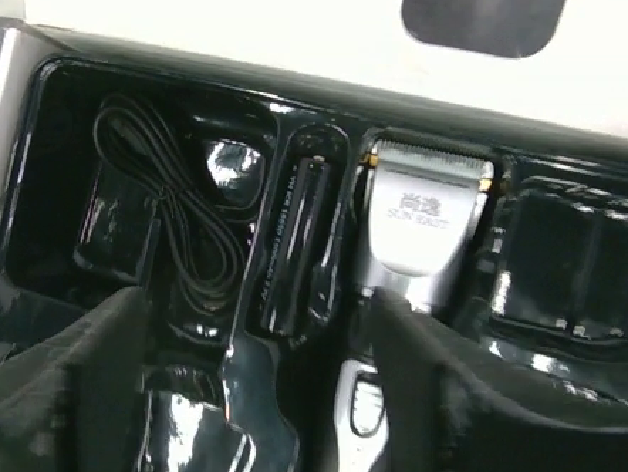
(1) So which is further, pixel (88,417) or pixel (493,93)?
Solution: Pixel (493,93).
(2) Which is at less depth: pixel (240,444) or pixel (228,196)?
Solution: Pixel (240,444).
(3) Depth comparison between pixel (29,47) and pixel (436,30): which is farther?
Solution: Pixel (29,47).
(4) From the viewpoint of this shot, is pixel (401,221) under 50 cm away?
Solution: Yes.
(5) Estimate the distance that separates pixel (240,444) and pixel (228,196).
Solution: About 10.2 cm.
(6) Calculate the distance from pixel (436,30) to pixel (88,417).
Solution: About 14.5 cm.
